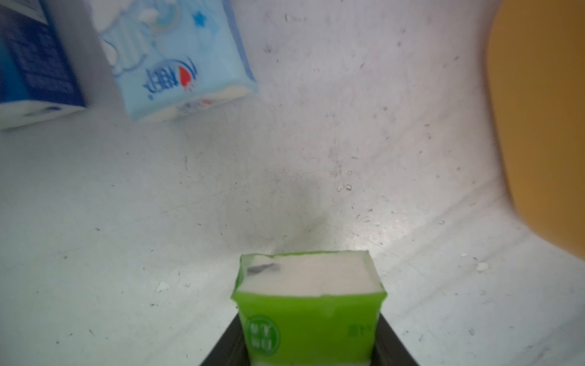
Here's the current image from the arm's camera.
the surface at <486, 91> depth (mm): 105
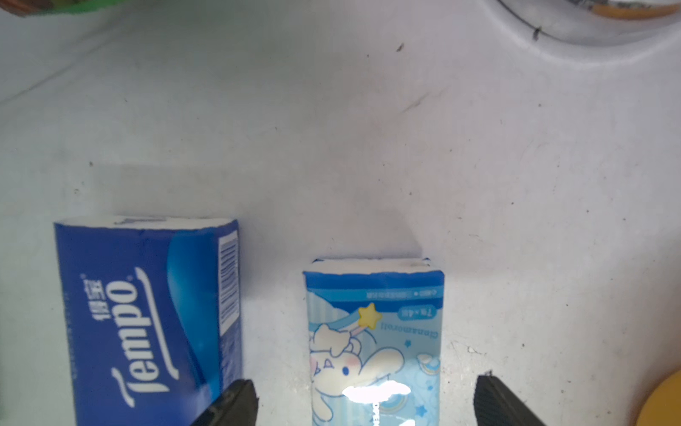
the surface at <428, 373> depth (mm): 101
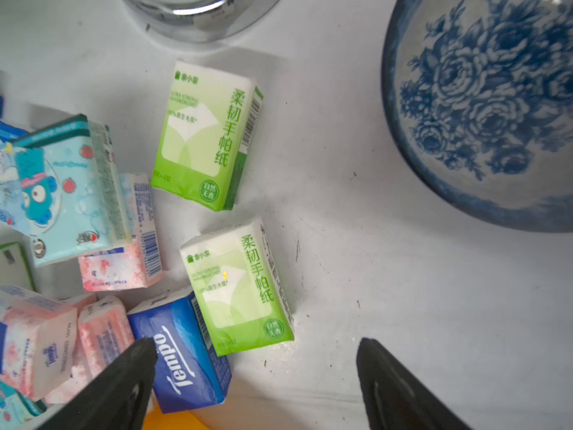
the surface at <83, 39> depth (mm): 165
